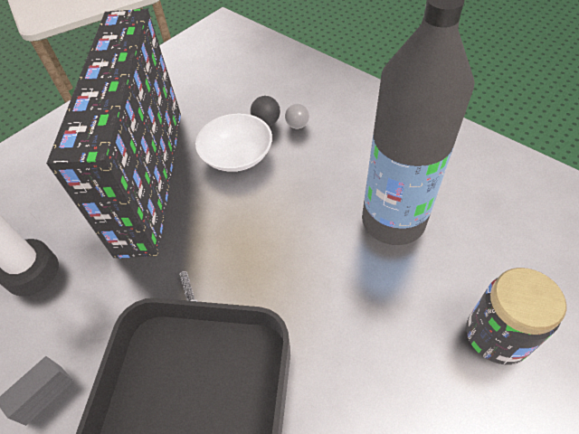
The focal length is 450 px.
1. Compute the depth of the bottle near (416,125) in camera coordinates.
That's 43.3cm.
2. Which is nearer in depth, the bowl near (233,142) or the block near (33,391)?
The block is in front.
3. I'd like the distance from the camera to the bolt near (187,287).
I'd estimate 56.8cm.
